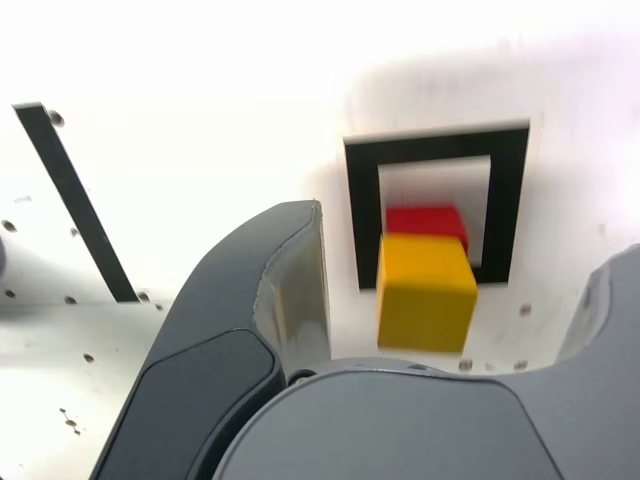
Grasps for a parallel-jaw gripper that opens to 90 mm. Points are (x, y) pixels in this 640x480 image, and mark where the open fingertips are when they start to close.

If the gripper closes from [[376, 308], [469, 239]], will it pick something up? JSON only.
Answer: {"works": true}

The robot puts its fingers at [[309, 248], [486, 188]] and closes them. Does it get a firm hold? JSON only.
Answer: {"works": false, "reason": "slips"}

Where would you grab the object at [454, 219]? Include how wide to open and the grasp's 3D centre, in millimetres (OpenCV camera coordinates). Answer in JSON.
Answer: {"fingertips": [[356, 275], [480, 285]], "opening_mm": 64, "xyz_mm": [53, 21, 205]}

